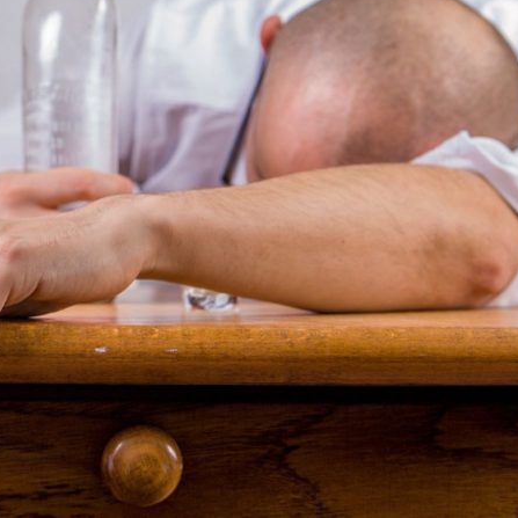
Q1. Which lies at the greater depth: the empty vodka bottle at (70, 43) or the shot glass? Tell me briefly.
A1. The empty vodka bottle is further away.

